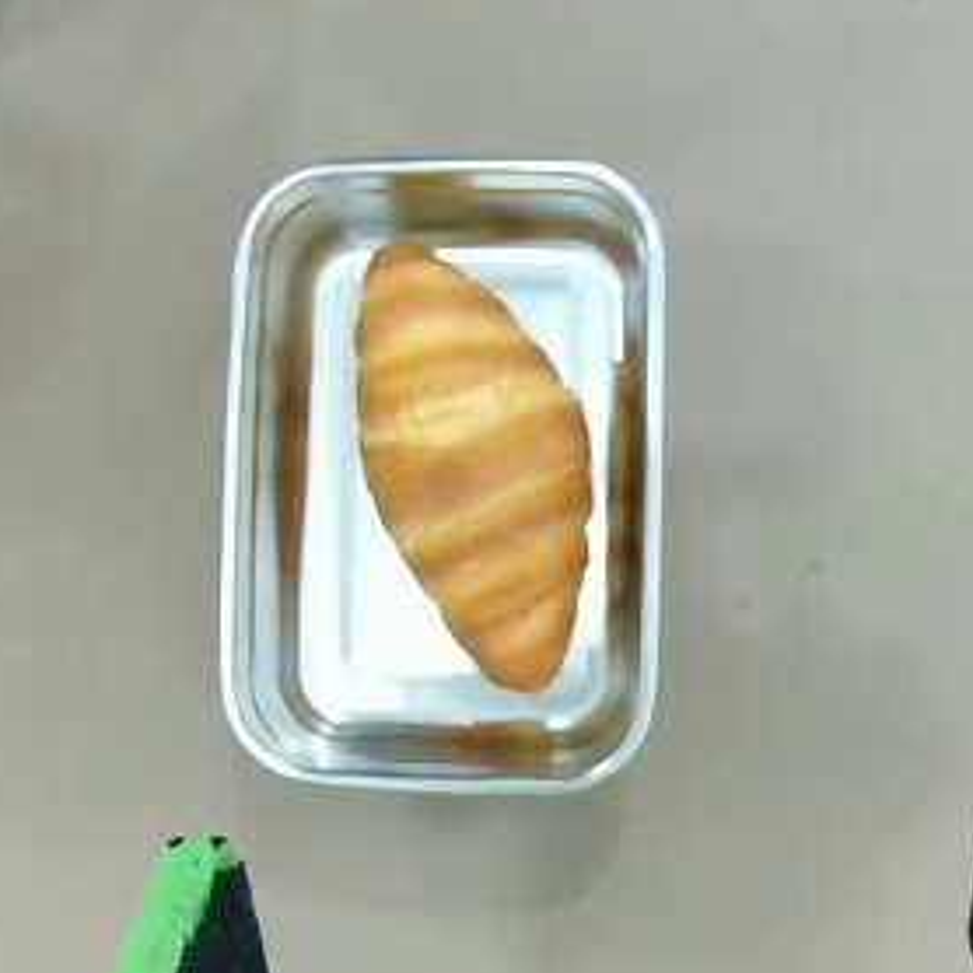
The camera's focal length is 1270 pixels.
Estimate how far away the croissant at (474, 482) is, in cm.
39.6
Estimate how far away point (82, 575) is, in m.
0.418
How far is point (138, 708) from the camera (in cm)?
41.8
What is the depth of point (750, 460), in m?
0.417
